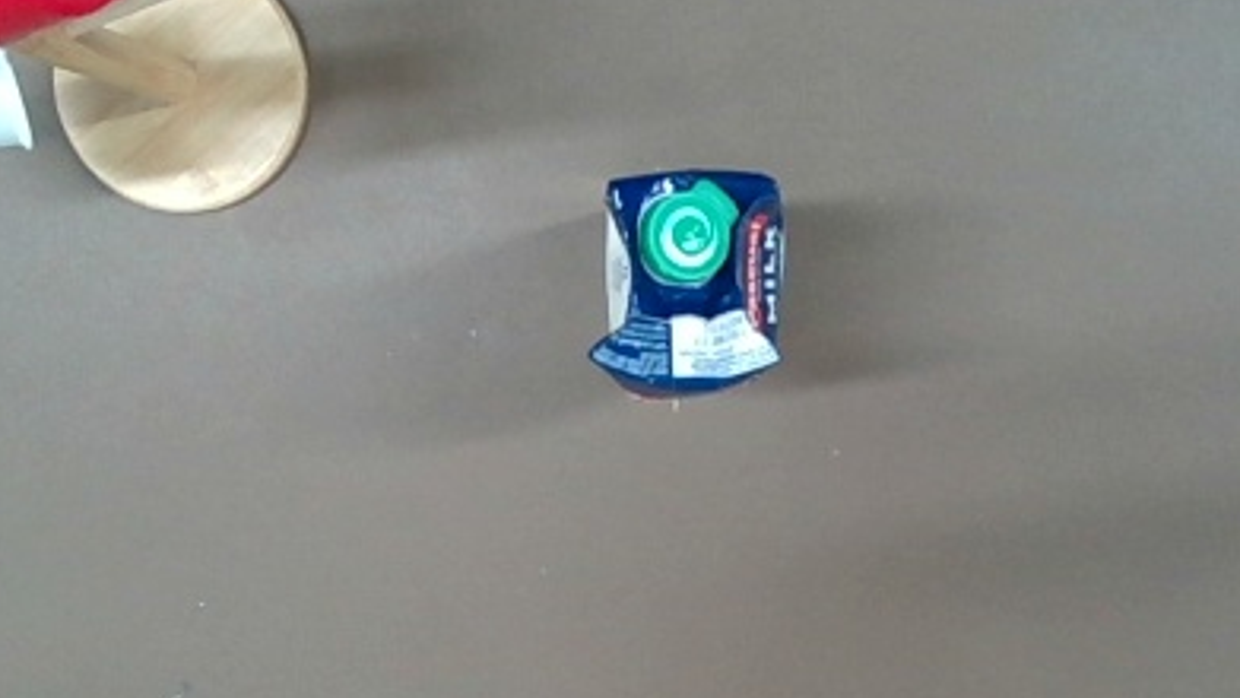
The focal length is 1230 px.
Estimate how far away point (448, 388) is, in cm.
62.8
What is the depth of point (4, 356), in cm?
63.1
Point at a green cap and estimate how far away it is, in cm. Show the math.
Position in the image: (686, 226)
Edges: (688, 191), (688, 283)
Apparent size = 283 − 191 = 92 px
Actual size ≈ 3.1 cm
Distance from the camera = focal length × actual size ÷ apparent size = 1230 × 3.1 ÷ 92 = 41.4 cm
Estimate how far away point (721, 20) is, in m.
0.60
